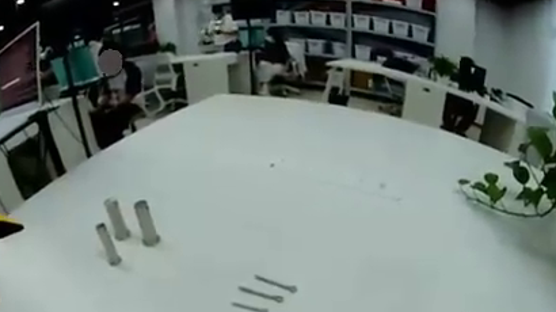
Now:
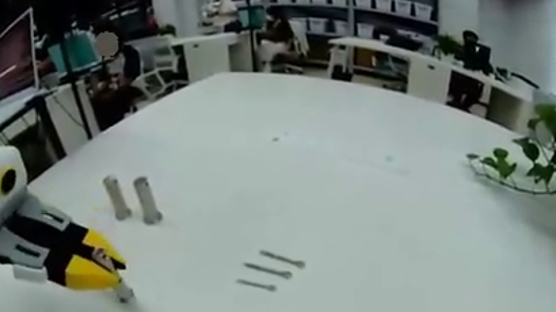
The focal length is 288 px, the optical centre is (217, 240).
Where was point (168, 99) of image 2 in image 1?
[167, 120]
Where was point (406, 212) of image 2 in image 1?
[396, 238]
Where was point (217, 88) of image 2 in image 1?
[215, 110]
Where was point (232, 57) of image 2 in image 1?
[231, 77]
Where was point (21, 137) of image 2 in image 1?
[20, 150]
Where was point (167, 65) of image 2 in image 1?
[166, 83]
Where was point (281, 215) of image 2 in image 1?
[275, 240]
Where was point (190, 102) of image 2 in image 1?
[188, 124]
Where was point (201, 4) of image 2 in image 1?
[202, 22]
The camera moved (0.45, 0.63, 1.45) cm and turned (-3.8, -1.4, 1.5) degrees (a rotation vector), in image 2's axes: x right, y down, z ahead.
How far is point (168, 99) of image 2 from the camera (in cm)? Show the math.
Match in image 1: (167, 120)
Lens distortion: too large to triangulate
Depth: about 83.4 cm
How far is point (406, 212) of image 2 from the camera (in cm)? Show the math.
Match in image 1: (396, 238)
Lens distortion: too large to triangulate
Depth: about 33.6 cm
